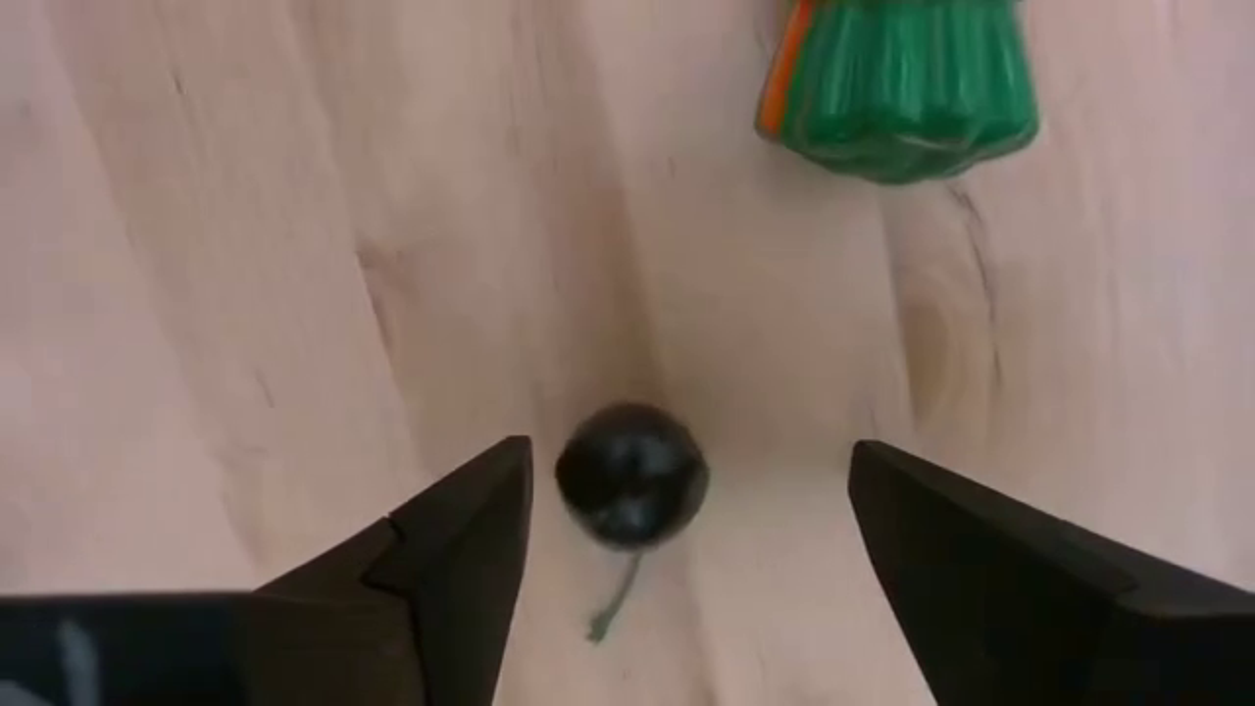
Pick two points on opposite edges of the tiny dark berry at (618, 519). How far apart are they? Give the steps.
Physical size ~ 2.2 cm
Edges: (556, 472), (656, 547)
Size in the image = sqrt((656 - 556)**2 + (547 - 472)**2) = 125 px
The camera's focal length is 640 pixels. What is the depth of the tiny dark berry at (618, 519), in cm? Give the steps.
Distance from the camera = focal length * physical size / size in the image = 640 * 2.2 / 125 = 11.3 cm
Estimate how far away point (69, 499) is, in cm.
14.1
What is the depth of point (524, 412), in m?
0.123
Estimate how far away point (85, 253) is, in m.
0.129
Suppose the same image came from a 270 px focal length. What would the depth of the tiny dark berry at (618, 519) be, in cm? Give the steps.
Distance from the camera = focal length * physical size / size in the image = 270 * 2.2 / 125 = 4.8 cm
